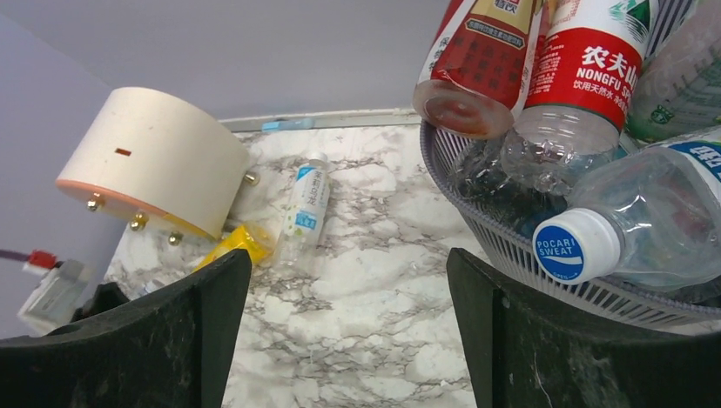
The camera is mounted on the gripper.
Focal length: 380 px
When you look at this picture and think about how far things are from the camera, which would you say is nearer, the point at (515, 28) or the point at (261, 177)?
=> The point at (515, 28)
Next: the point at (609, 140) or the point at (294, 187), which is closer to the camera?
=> The point at (609, 140)
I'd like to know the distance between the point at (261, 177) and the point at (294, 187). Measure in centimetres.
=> ~15.0 centimeters
